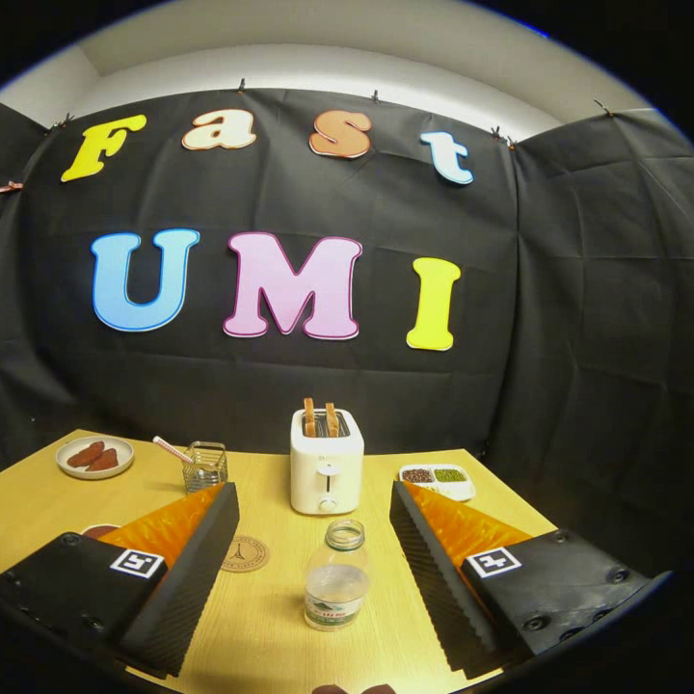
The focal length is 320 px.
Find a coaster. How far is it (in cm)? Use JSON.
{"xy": [247, 552], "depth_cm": 36.8}
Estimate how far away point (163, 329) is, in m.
0.728
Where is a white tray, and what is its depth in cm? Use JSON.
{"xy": [461, 490], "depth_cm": 53.8}
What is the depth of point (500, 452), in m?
0.926
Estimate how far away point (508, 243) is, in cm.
85.2
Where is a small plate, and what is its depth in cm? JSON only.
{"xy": [75, 446], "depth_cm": 57.7}
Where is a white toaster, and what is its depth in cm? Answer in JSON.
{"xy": [328, 459], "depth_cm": 47.1}
